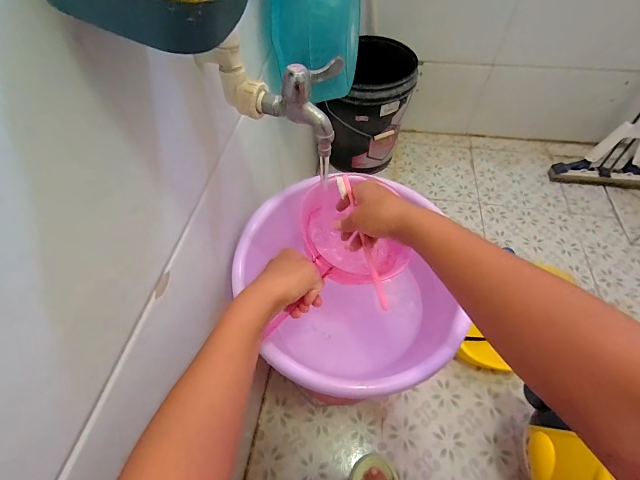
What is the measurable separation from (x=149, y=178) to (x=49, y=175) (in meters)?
0.101

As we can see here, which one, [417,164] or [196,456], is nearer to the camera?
[196,456]

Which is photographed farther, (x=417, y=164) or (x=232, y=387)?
(x=417, y=164)

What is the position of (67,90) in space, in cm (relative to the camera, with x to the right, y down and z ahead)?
(-16.0, -9.5, 20.4)

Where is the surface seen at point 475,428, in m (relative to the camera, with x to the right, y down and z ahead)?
(0.373, 0.451, 0.771)

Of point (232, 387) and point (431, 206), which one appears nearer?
point (232, 387)

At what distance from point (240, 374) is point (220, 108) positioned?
0.318m

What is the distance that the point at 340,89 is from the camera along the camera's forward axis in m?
0.634

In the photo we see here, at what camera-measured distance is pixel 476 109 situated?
1280 mm

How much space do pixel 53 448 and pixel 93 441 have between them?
0.107 feet

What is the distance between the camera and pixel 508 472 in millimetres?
723

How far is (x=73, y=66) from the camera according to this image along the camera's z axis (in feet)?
0.677

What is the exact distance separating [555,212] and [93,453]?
1.355 metres

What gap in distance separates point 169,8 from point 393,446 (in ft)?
2.853

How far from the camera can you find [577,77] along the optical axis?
4.173ft

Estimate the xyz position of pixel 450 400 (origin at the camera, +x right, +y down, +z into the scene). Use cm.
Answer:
(32.6, 40.1, 80.4)

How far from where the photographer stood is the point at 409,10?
41.80 inches

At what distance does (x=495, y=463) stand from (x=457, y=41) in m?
1.256

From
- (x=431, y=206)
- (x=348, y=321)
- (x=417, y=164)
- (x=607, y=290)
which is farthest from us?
(x=417, y=164)

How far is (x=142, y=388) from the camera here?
0.310m

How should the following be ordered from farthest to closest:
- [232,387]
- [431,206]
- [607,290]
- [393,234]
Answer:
1. [607,290]
2. [431,206]
3. [393,234]
4. [232,387]

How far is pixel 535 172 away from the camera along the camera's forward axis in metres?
1.266

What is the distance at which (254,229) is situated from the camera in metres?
0.506
